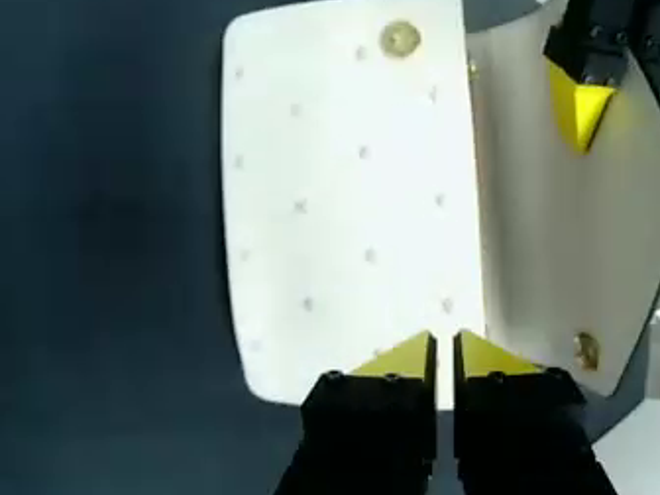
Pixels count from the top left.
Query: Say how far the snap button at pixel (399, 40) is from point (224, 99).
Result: That's roughly 10.2 centimeters.
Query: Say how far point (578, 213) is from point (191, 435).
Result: That's roughly 25.0 centimeters.
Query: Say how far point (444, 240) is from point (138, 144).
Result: That's roughly 17.4 centimeters.
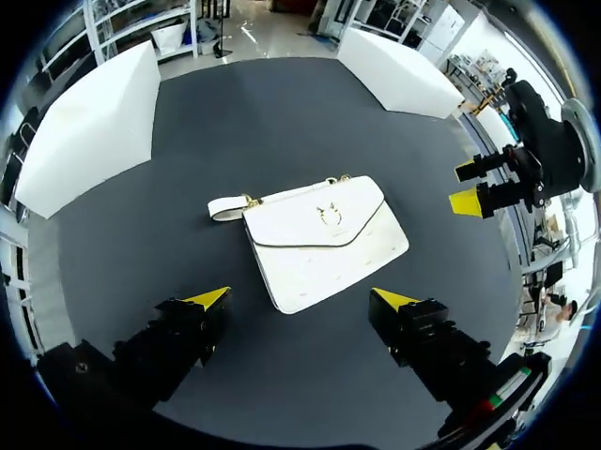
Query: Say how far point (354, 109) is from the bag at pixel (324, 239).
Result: That's roughly 37.6 centimeters.
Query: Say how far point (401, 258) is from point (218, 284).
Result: That's roughly 30.0 centimeters.
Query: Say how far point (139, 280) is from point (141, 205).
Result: That's roughly 12.2 centimeters.
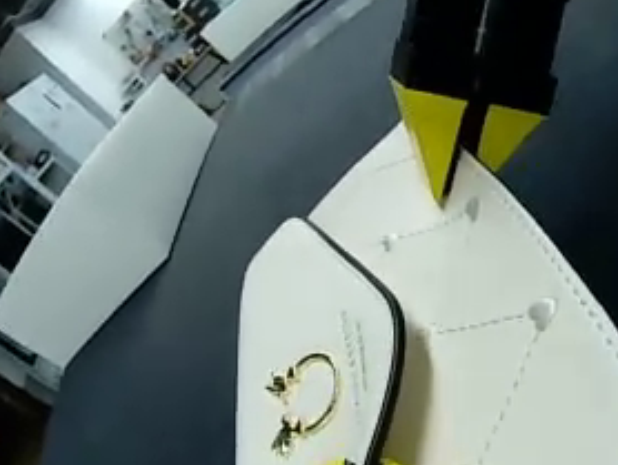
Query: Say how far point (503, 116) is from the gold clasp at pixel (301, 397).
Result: That's roughly 11.8 centimeters.
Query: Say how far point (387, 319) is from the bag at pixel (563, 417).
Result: That's roughly 6.4 centimeters.
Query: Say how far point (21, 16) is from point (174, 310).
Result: That's roughly 623.3 centimeters.
